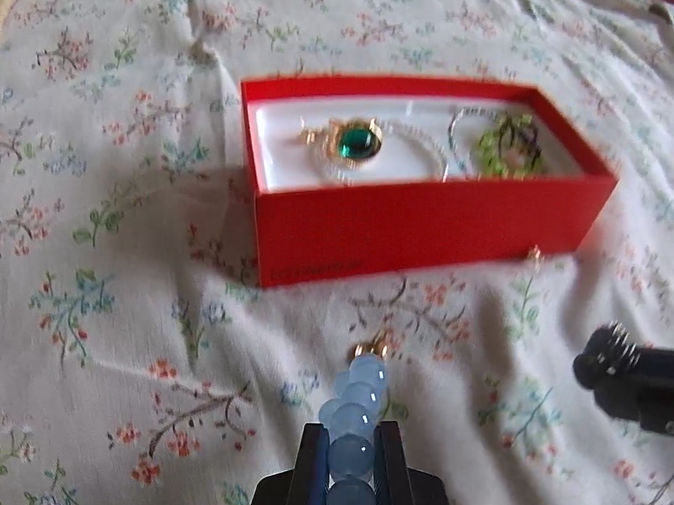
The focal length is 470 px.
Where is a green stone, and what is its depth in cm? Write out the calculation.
Position in the image: (357, 143)
Edges: (339, 139), (380, 147)
Span in the image = √((380 − 339)² + (147 − 139)²) = 42 px
True span ≈ 1.9 cm
Depth = focal length × true span / span in the image = 470 × 1.9 / 42 = 21.3 cm
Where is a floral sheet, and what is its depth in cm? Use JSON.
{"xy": [81, 374], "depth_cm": 17.1}
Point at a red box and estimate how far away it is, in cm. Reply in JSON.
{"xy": [312, 233], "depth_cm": 18.8}
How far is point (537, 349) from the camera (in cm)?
21.2
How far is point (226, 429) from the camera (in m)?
0.171
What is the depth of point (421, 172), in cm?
21.9
